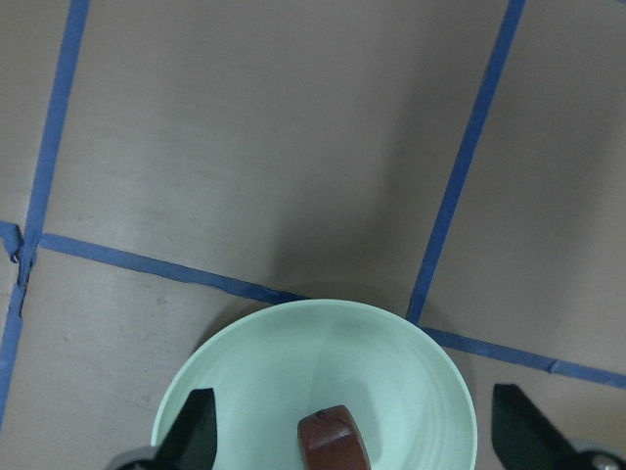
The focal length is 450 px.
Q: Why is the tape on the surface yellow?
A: It isn't yellow; the tape is blue.
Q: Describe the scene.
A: A pale green plate sits on a grey surface marked with strips of blue tape. A small reddish-brown block-like object rests on the plate. Dark gripper fingers are visible near the bottom on both sides.
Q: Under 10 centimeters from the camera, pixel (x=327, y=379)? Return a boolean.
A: False
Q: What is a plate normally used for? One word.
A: Serving
